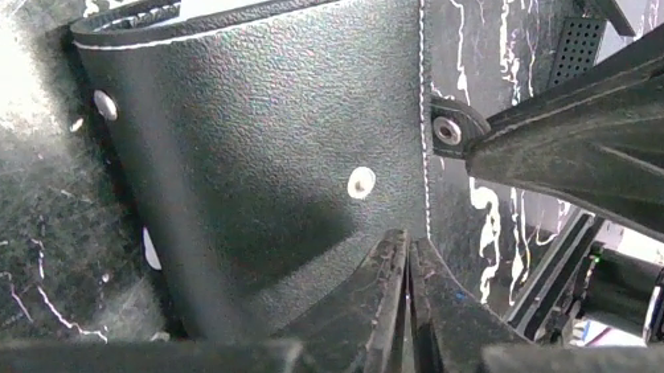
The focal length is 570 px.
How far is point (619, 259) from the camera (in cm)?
46.5
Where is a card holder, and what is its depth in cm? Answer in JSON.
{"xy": [262, 106], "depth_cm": 12.7}
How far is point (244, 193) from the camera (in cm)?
13.3
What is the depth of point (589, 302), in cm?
46.5
